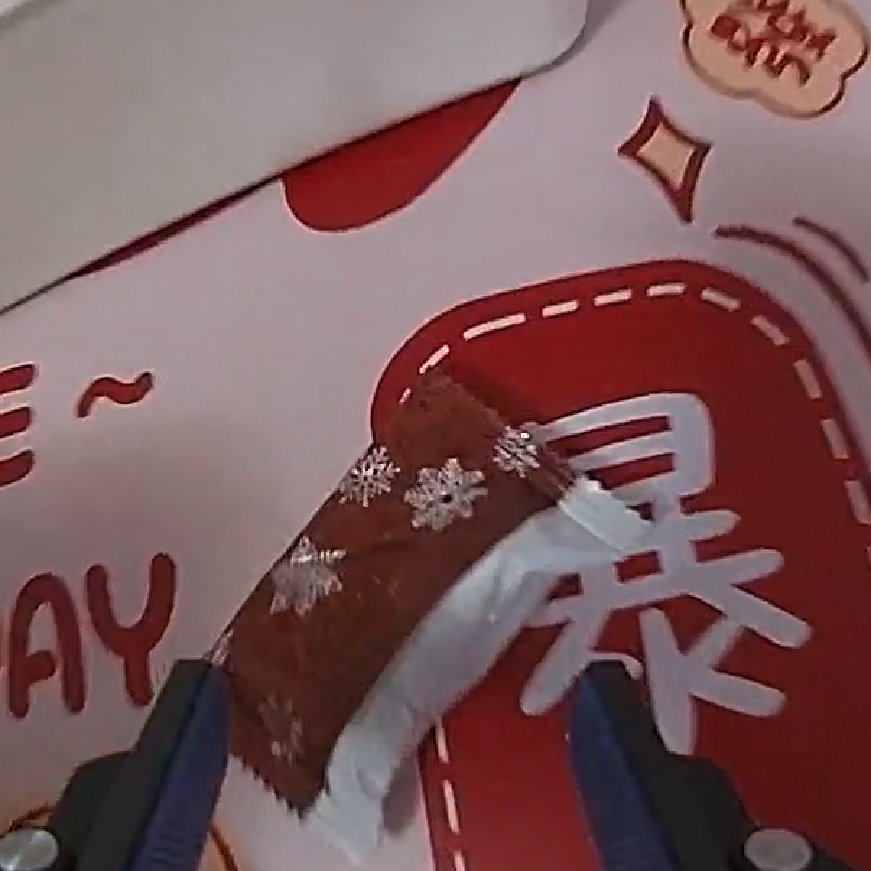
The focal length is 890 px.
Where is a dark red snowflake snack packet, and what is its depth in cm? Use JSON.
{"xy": [447, 536], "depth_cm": 15.2}
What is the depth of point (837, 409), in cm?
15.7
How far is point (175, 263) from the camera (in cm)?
20.6
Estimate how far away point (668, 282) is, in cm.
17.3
